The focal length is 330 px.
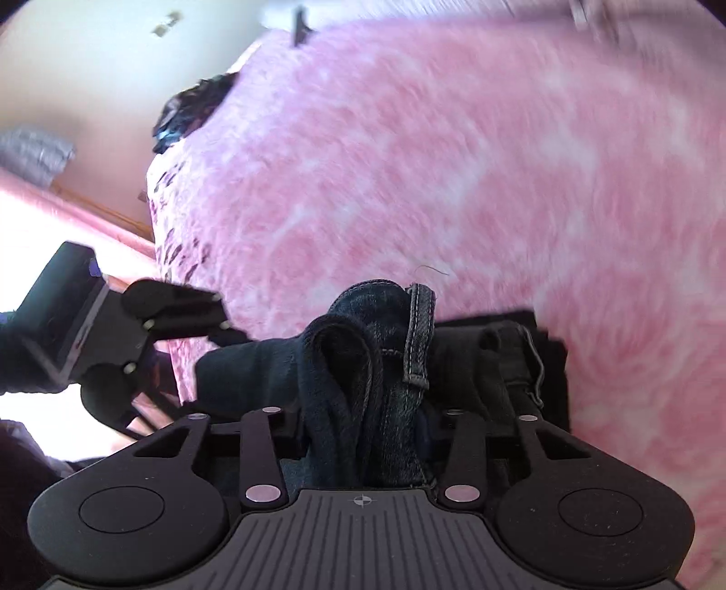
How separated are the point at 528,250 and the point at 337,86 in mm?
572

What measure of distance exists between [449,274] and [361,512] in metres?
0.320

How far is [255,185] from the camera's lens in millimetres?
653

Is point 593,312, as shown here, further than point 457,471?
Yes

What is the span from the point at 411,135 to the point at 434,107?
6.5cm

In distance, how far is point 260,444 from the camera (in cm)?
7.6

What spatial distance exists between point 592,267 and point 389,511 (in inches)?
12.34

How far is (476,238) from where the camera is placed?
0.337m

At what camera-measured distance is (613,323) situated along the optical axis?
24.5cm

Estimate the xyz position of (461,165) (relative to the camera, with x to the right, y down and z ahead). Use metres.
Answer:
(0.133, -0.183, 0.377)

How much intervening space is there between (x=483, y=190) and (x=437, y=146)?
10.9 centimetres

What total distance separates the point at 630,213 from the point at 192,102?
4.637 feet

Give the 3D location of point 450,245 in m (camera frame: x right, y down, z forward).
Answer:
(0.104, -0.074, 0.354)

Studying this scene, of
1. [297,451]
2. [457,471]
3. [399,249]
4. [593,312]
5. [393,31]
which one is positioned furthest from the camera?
[393,31]

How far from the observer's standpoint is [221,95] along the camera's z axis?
1.099 m

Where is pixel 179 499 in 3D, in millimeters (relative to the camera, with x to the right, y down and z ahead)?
(-32, 34, 50)

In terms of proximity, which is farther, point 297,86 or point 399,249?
point 297,86

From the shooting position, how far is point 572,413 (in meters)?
0.251

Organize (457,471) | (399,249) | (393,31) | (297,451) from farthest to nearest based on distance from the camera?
(393,31) → (399,249) → (297,451) → (457,471)

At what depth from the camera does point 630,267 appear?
0.759 feet

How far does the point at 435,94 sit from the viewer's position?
1.458 ft

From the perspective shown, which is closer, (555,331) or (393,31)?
(555,331)

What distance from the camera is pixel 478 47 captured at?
423mm
